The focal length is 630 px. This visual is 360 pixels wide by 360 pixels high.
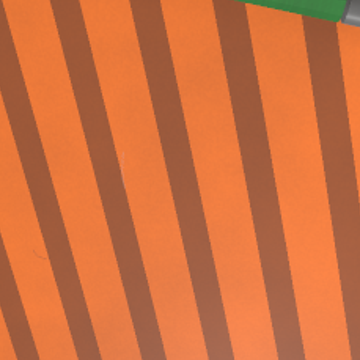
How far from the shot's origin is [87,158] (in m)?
0.181

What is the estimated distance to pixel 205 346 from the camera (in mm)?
196

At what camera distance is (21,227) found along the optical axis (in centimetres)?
19.0

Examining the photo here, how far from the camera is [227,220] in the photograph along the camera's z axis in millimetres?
182

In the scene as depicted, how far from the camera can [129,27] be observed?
168mm

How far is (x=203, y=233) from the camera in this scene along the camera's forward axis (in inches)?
7.24

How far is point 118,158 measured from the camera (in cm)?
17.9
